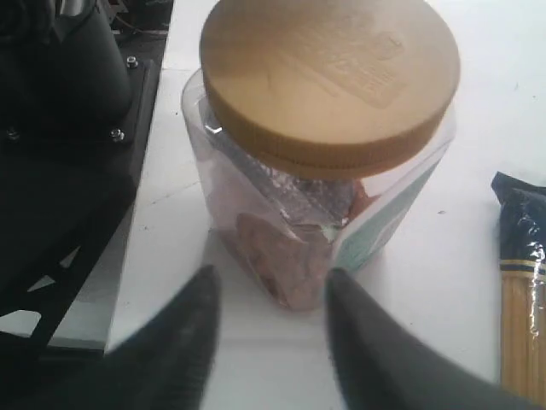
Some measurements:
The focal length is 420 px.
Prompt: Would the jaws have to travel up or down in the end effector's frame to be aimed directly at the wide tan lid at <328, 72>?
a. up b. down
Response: a

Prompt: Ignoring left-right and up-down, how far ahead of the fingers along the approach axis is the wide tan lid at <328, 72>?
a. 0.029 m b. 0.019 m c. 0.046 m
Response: c

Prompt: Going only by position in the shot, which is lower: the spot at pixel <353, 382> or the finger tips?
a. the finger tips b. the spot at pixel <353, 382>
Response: b

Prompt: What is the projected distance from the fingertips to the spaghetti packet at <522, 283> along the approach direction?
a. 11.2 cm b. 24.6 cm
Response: a

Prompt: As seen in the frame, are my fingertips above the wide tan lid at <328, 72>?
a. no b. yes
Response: a

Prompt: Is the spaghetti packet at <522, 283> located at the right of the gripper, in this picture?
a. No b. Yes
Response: b

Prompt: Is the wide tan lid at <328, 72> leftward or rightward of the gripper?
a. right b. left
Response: a

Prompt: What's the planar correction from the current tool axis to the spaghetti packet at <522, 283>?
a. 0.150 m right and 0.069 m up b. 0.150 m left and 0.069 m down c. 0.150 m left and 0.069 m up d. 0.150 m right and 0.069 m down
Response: d

